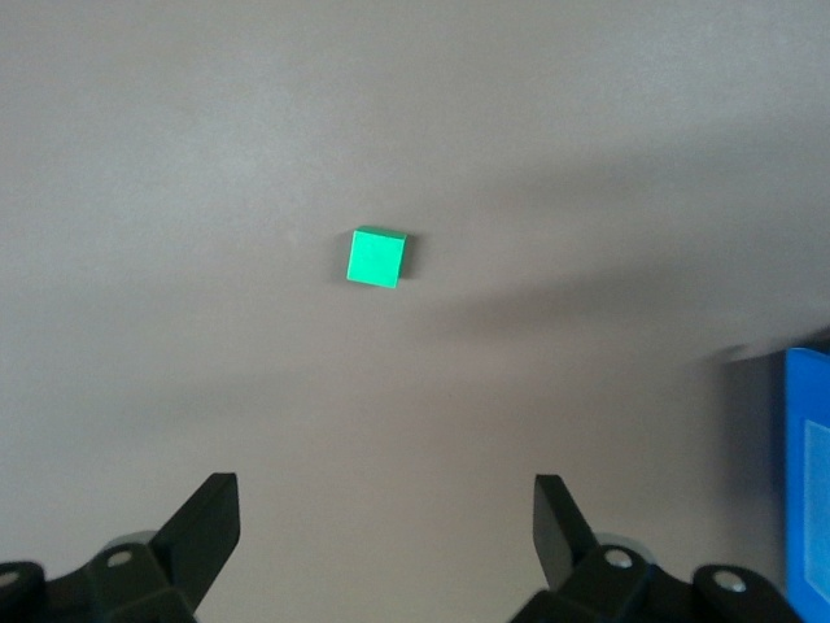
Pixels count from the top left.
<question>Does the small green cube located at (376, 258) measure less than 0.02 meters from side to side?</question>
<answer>no</answer>
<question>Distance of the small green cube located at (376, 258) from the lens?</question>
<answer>0.361 meters</answer>
